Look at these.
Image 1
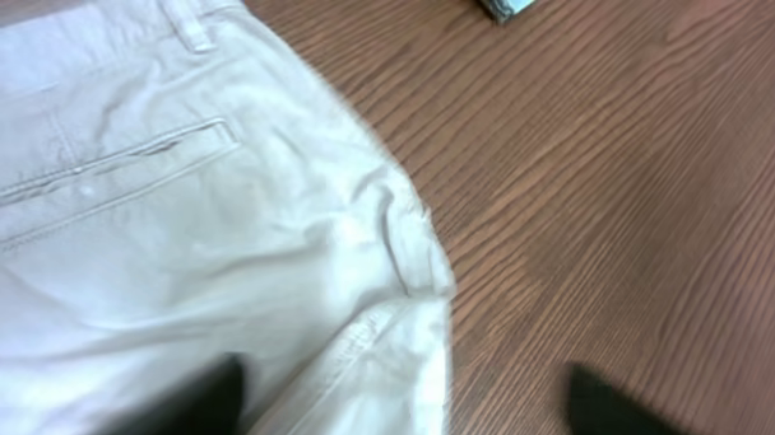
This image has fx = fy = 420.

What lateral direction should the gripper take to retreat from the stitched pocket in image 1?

right

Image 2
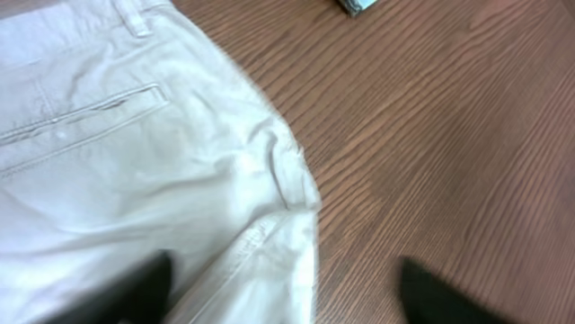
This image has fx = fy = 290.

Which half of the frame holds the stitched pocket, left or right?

left

